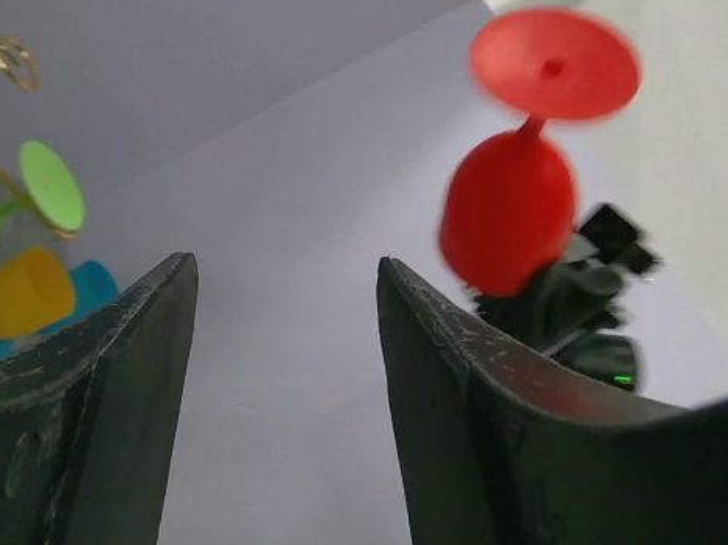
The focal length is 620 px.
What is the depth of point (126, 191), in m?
1.143
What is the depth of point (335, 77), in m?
1.116
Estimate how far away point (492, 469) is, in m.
0.061
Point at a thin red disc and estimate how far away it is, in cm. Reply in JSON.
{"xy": [551, 63], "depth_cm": 27.3}
